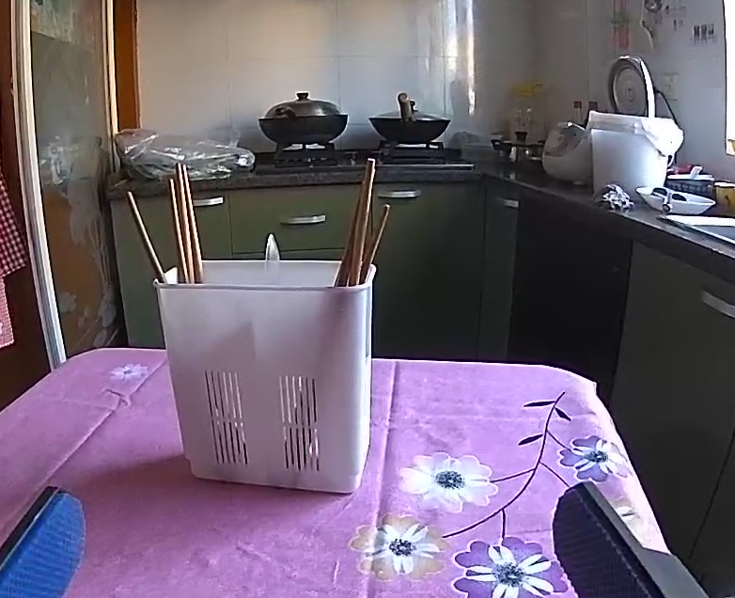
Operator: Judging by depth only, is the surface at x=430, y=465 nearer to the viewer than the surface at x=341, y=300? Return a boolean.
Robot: false
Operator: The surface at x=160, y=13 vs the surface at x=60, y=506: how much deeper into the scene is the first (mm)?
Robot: 2004mm
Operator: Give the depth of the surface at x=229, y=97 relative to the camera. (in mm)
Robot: 2236mm
